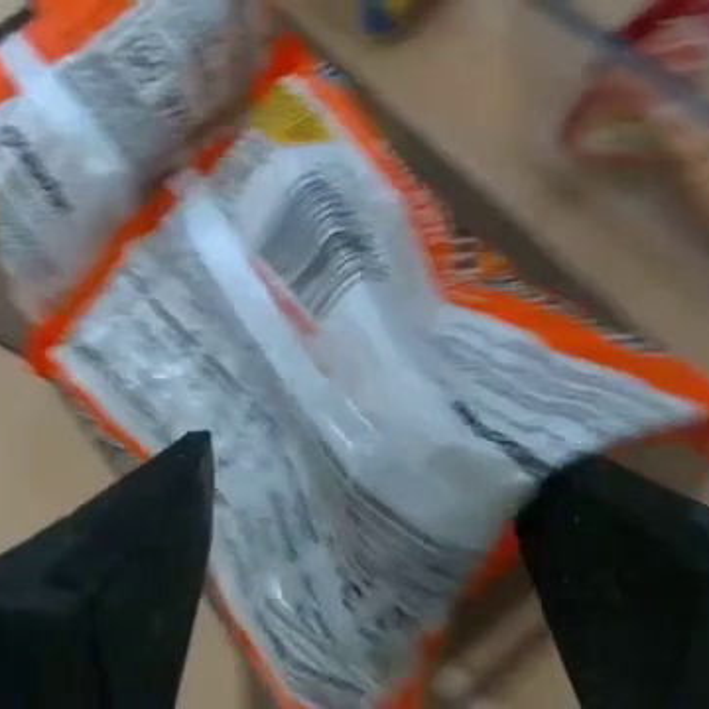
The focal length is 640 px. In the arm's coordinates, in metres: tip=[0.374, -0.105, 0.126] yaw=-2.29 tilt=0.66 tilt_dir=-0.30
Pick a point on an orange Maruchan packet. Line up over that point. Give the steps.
Orange Maruchan packet: at (107, 77)
Where the gripper would land: (440, 489)
Offset right in the picture: about -0.058 m
Offset up in the picture: about 0.089 m
Picture right, in the arm's axes = (cos(yaw), sin(yaw)) = (cos(-2.29), sin(-2.29)) = (-0.659, -0.752)
Picture up, in the arm's axes = (-sin(yaw), cos(yaw)) = (0.752, -0.659)
Move = offset right * picture right + offset up * picture up = -0.058 * (-0.659, -0.752) + 0.089 * (0.752, -0.659) = (0.105, -0.015) m
New position = tip + move = (0.374, -0.105) + (0.105, -0.015) = (0.479, -0.120) m
Length of the move = sqrt(0.105^2 + (-0.015)^2) = 0.106 m
Lined up to begin with (within 0.02 m)? 0.106 >= 0.02, so no
